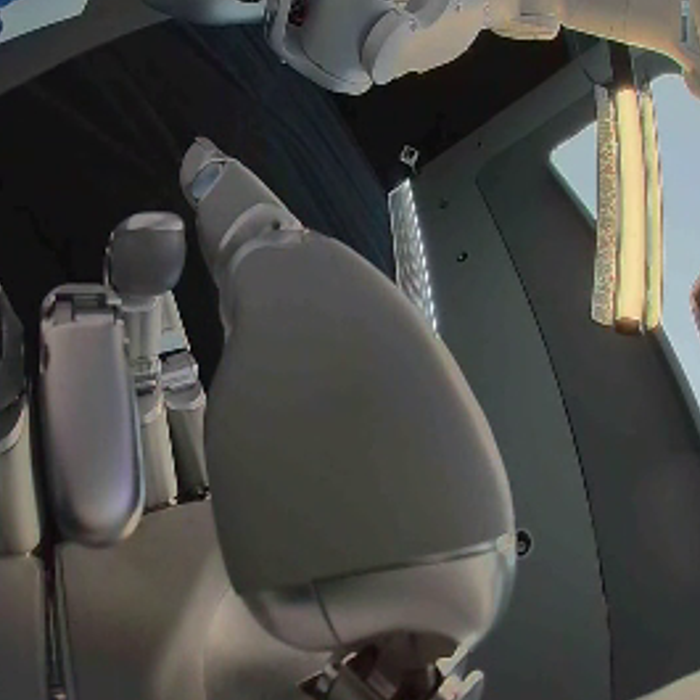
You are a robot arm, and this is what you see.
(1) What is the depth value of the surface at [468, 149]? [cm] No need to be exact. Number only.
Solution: 274
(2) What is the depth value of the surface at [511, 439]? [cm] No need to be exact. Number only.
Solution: 161
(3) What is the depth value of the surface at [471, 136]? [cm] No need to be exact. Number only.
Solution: 280
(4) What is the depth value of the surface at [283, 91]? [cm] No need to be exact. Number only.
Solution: 187
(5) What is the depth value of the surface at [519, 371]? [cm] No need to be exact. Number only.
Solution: 173
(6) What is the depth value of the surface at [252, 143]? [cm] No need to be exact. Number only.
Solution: 136
